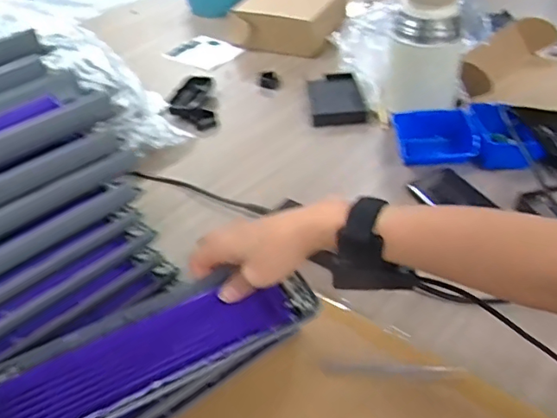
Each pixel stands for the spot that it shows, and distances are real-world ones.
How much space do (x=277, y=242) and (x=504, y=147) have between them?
0.447 meters

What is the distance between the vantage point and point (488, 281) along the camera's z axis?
1.183 ft

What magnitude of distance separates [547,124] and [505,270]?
1.665ft

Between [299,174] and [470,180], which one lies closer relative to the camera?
[470,180]

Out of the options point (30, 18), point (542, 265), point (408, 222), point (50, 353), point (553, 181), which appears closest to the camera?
point (542, 265)

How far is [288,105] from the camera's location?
2.979 ft

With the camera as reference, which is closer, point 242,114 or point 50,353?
point 50,353

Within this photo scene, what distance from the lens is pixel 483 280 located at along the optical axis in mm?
362

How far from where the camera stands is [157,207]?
0.731m

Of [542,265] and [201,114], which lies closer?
[542,265]

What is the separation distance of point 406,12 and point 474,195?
293 millimetres

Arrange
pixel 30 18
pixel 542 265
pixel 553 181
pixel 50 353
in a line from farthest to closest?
1. pixel 30 18
2. pixel 553 181
3. pixel 50 353
4. pixel 542 265

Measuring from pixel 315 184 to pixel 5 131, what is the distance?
47.5 centimetres

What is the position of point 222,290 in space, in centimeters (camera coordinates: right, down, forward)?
(-4.8, 7.1, 46.9)

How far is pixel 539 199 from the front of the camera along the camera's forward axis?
2.157 ft

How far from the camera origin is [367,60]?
907 millimetres

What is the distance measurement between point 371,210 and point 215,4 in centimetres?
104.9

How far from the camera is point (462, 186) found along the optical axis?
2.327 feet

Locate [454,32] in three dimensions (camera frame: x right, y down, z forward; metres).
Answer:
(0.255, -0.255, 0.763)

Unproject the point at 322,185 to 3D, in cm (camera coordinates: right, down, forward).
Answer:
(6.9, -3.7, 82.6)

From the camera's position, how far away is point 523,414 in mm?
444

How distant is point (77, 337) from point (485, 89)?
2.235 feet

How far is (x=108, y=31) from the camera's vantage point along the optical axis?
129.2cm
